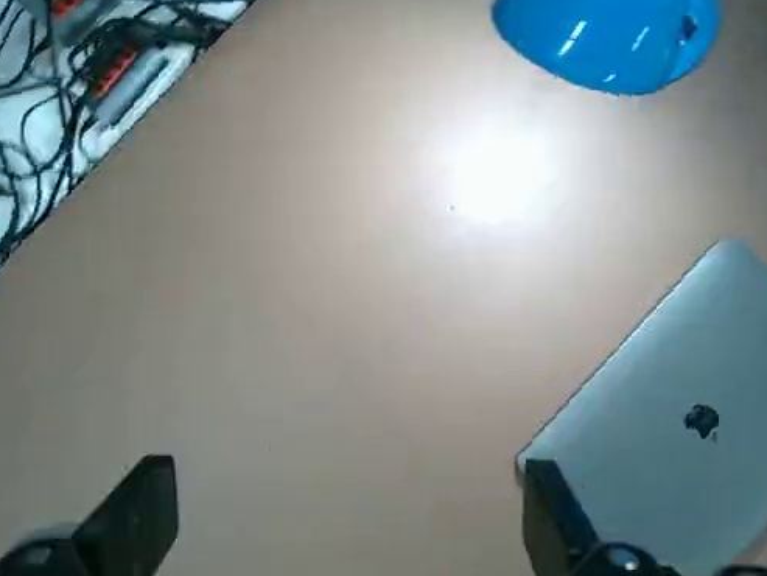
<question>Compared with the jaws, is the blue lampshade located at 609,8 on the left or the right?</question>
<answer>right</answer>
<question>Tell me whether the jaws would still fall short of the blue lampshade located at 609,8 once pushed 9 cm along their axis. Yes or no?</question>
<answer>yes</answer>
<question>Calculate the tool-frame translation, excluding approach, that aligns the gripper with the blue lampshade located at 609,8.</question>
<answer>right 11.9 cm and up 16.5 cm</answer>
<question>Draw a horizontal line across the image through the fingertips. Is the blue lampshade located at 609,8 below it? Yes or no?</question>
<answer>no</answer>
